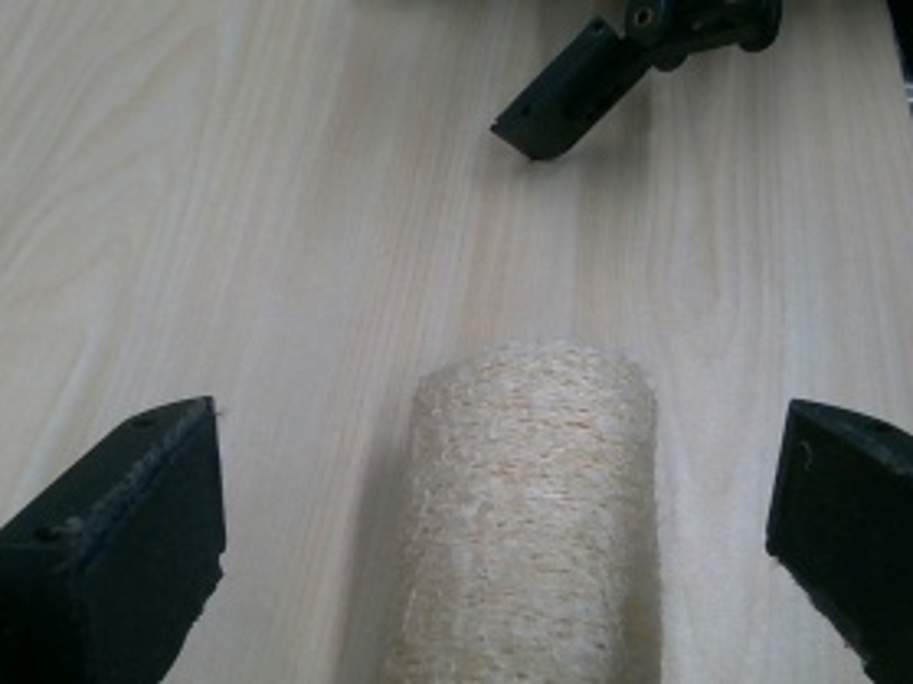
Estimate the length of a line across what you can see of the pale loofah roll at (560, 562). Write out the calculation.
Physical size: about 4.3 cm
Endpoints: (400, 566), (655, 561)
Apparent size = sqrt((655 - 400)^2 + (566 - 561)^2) = 255 px
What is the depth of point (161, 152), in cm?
21.6
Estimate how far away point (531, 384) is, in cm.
12.3
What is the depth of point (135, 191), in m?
0.208
